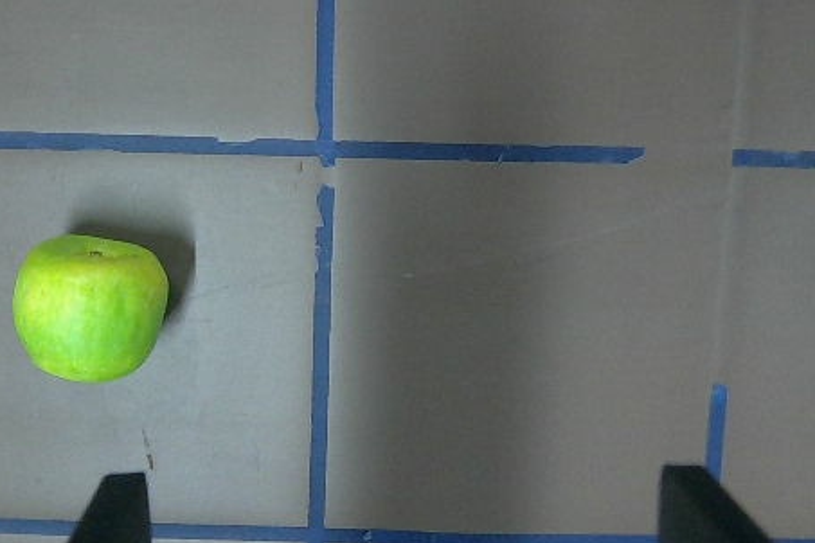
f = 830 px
### Does a 5 inches opening suffice to grasp the green apple at <90, 295> across its width?
Yep.

